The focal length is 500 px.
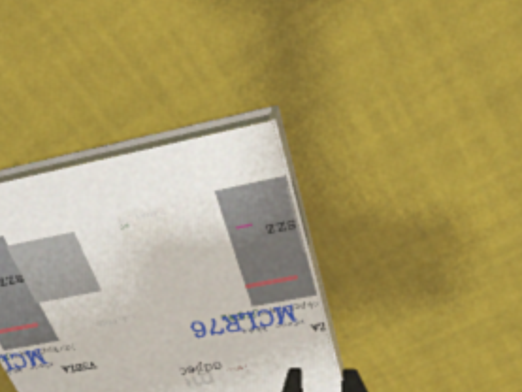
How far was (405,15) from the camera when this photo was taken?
0.146m

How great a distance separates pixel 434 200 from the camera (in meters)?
0.169

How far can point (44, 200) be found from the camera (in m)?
0.161

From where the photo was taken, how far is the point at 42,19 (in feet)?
0.510

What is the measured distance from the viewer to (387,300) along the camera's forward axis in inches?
7.38

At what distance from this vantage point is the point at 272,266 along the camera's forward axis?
164mm

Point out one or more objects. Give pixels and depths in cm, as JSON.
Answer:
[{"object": "book", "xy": [155, 317], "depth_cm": 17.7}]
